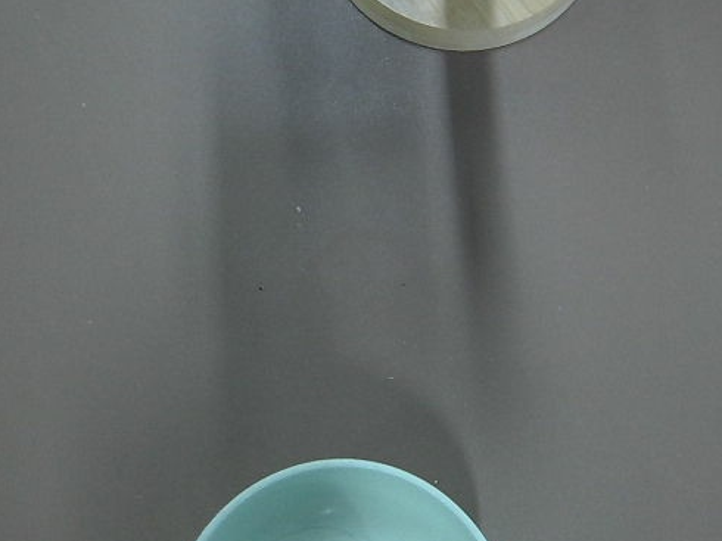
camera range to pixel (494, 357) (centimetres): 33.5
camera range to pixel (5, 524) (centimetres): 32.3
camera range to pixel (176, 526) (centimetres): 32.3
camera range to pixel (252, 476) (centimetres): 32.6
camera range to pixel (429, 236) (centimetres): 34.4
camera range to pixel (74, 295) (centimetres): 34.0
